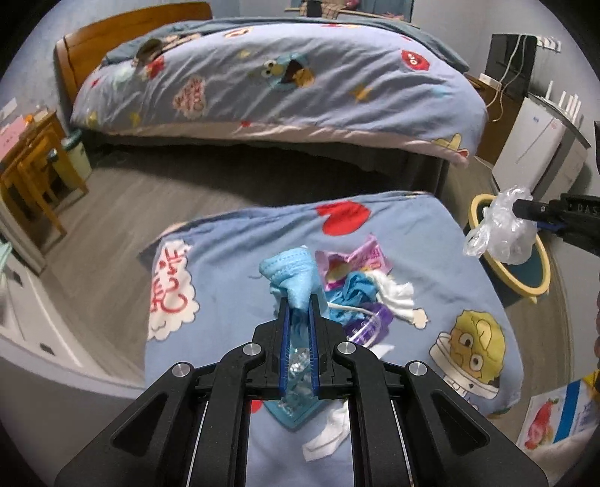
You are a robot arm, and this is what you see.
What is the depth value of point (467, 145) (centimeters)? 32.7 cm.
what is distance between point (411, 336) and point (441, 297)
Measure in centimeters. 8.2 cm.
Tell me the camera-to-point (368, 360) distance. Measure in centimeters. 6.5 cm.
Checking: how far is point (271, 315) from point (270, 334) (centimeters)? 19.3 cm.
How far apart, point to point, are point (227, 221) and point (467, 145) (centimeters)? 46.0 cm.
